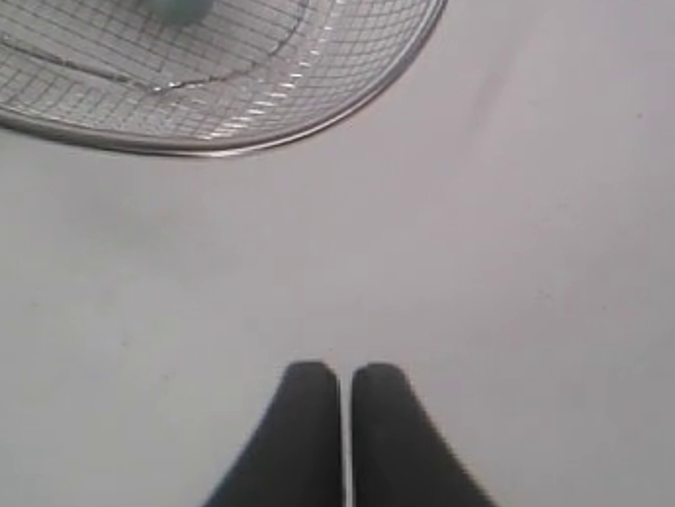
pixel <200, 449> depth estimate (cm) ... 35
pixel <92, 314> z-depth (cm) ... 35
further back: pixel <153, 502> or pixel <648, 32> ... pixel <648, 32>
est. distance pixel <92, 314> to pixel <200, 449> (cm) ... 6
pixel <482, 400> camera depth (cm) ... 37
pixel <511, 40> camera range (cm) ... 41
